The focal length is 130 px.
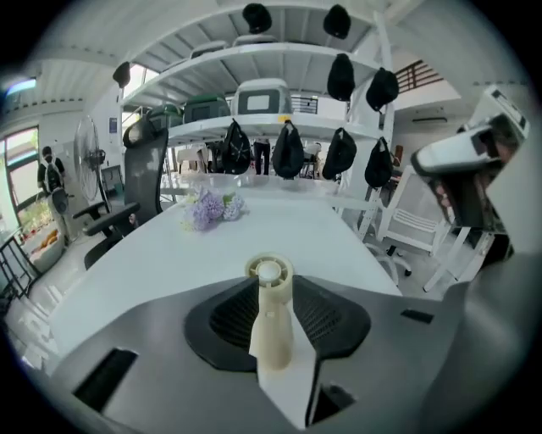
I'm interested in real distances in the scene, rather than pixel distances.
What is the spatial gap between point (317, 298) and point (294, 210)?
0.36 metres

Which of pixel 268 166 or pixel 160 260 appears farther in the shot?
pixel 268 166

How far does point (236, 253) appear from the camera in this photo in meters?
0.24

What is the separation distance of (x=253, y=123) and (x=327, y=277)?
2.219 feet

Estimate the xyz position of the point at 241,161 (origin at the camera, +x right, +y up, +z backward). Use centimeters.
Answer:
(-15.9, 26.6, -59.4)

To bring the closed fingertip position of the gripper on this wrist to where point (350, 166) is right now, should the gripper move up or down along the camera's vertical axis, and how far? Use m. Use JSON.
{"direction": "up", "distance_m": 0.286}

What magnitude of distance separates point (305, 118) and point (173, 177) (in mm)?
1336

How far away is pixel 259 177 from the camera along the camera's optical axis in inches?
42.48

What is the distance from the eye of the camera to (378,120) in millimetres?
719

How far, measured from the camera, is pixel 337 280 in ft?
0.61

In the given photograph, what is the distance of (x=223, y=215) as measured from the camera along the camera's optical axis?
0.34 m

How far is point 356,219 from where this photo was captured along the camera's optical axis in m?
0.89

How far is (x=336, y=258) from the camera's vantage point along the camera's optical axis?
22.9cm

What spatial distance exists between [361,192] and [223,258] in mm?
1227

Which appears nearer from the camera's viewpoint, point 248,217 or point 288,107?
point 248,217

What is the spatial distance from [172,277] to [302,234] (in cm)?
28.8

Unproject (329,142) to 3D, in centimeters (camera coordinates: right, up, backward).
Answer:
(49.0, 64.8, -100.0)

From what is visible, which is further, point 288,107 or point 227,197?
point 288,107

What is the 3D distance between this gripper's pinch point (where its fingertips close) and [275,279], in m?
0.04

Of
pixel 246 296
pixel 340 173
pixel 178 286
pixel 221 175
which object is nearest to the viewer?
pixel 246 296

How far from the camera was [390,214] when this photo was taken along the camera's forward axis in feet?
2.20

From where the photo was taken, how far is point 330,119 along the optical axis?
0.50 m

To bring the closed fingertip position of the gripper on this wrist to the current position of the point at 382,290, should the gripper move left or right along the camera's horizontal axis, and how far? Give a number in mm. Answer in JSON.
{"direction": "right", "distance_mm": 170}

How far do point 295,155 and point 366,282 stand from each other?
539mm

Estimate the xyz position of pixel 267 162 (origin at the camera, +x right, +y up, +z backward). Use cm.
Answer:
(-15.0, 117.1, -269.3)

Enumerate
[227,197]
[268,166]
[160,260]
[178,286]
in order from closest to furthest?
[178,286] < [160,260] < [227,197] < [268,166]

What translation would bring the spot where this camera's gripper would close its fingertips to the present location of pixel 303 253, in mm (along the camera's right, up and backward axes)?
(52, -23, -138)
